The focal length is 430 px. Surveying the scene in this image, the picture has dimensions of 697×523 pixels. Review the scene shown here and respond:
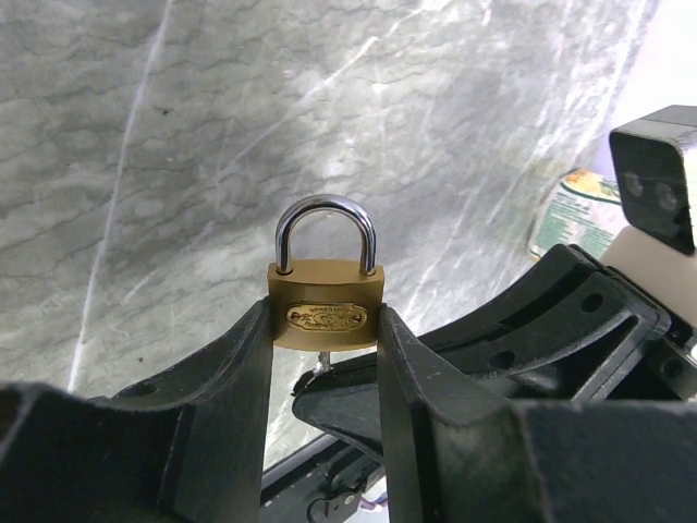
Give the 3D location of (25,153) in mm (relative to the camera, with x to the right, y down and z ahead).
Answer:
(-93, -32, 122)

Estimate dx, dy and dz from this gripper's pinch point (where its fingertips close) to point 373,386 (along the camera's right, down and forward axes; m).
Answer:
(0.015, 0.027, 0.007)

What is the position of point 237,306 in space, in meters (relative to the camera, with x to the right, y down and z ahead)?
(-0.052, 0.020, 0.204)

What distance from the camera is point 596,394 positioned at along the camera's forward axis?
0.14 metres

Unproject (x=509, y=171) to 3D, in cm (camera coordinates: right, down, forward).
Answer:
(12.4, -7.1, 32.6)

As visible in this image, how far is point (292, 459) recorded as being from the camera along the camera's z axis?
31.2 centimetres

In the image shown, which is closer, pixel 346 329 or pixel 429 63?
pixel 346 329

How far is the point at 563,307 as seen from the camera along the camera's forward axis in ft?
0.47

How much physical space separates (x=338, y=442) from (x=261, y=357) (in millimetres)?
271

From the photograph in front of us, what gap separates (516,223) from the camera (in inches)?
14.98

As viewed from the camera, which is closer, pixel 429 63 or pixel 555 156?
pixel 429 63

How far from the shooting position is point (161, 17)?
129 mm

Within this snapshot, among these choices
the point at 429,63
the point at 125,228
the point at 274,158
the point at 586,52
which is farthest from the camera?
the point at 586,52

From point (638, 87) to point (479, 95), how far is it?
0.28 meters

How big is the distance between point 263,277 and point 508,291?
11.1 centimetres

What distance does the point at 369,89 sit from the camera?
0.20 metres

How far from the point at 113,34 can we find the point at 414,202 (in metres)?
0.18

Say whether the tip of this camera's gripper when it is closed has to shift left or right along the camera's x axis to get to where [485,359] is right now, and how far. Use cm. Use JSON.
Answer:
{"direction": "right", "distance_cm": 5.3}

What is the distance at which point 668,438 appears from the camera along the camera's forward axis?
0.106ft

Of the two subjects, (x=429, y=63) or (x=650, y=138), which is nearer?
(x=650, y=138)

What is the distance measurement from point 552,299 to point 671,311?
3.6 centimetres

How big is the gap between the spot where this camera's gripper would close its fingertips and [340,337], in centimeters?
1.1

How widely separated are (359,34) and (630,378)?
165 millimetres

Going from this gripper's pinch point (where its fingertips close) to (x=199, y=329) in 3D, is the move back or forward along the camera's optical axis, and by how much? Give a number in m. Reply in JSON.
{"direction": "forward", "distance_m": 0.046}

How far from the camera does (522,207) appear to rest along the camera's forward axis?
0.37 meters

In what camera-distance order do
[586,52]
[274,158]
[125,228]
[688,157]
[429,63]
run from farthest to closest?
1. [586,52]
2. [429,63]
3. [274,158]
4. [125,228]
5. [688,157]

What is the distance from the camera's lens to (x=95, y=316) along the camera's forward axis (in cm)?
15.9
